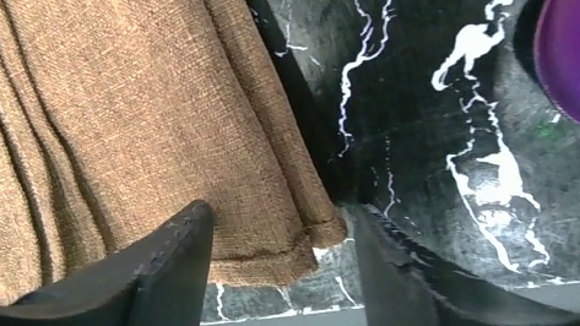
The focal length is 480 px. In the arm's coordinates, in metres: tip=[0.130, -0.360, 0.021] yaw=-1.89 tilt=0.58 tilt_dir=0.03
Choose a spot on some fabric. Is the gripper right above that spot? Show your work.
Fabric: at (87, 85)
Spot straight below the gripper: (283, 218)
Error right in the image ≈ -0.065 m
Error up in the image ≈ 0.037 m
Image right, in the arm's axes = (cos(yaw), sin(yaw)) = (cos(-1.89), sin(-1.89)) = (-0.314, -0.949)
Image up, in the arm's axes = (-sin(yaw), cos(yaw)) = (0.949, -0.314)
Move = error right · image right + error up · image up = -0.065 · (-0.314, -0.949) + 0.037 · (0.949, -0.314) = (0.056, 0.050) m
Target = tip + move = (0.130, -0.360) + (0.056, 0.050) = (0.186, -0.310) m
Length of the move = √(0.056² + 0.050²) = 0.075 m
Lined up (within 0.02 m)? 0.075 ≥ 0.02, so no
